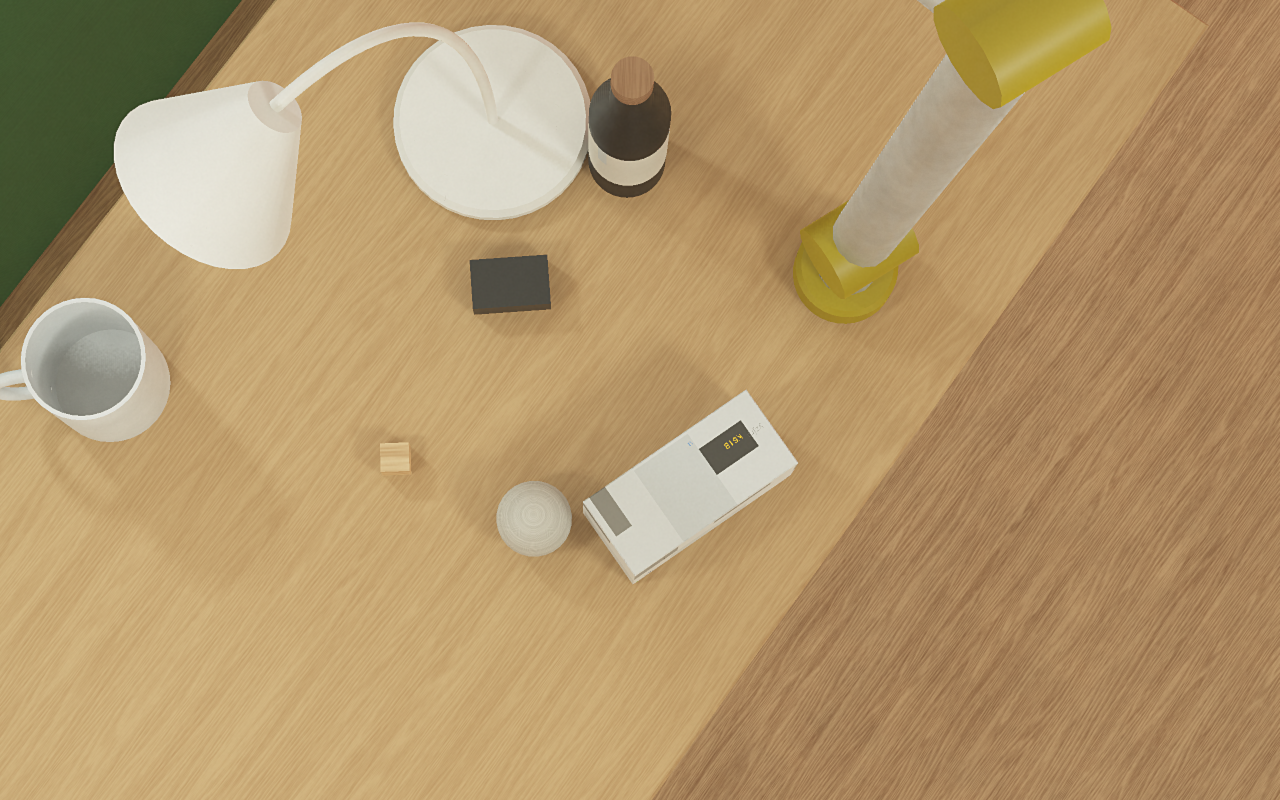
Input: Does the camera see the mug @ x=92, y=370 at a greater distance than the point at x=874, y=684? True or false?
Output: False
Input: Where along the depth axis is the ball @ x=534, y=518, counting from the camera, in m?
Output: About 1.90 meters.
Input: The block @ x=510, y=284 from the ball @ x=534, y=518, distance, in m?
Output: It comes to 0.19 meters.
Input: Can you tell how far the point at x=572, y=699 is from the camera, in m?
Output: It's roughly 1.93 meters from the lens.
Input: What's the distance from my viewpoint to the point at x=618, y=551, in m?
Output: Estimated at 1.88 meters.
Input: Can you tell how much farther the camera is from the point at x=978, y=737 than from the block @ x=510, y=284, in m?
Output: by 0.81 meters
